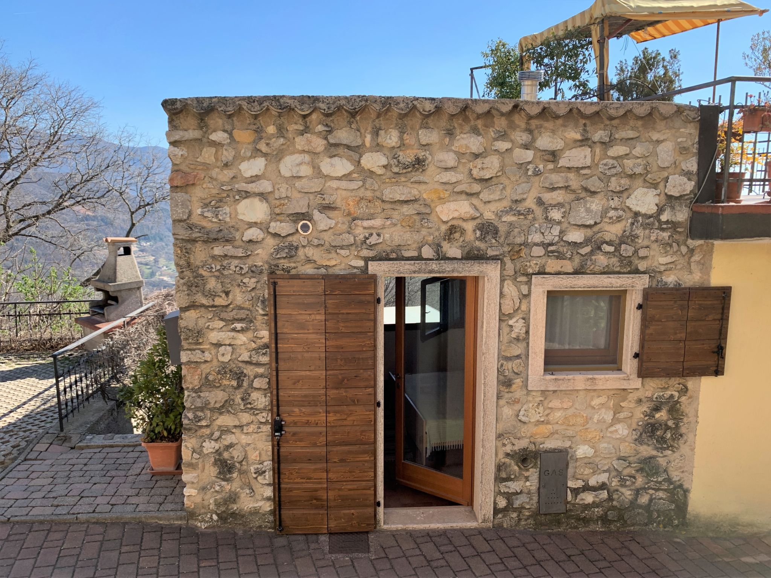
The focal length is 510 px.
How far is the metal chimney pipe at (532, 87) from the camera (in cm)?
464.1
